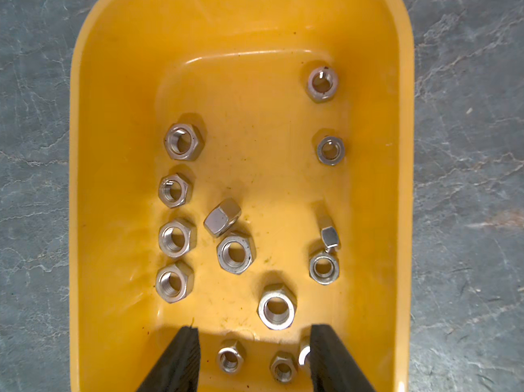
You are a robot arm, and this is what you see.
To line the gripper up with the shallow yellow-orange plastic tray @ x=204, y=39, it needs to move 3.0 cm left.
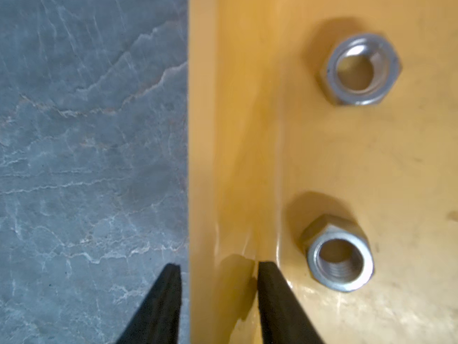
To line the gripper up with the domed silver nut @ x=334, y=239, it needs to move 5.2 cm right.
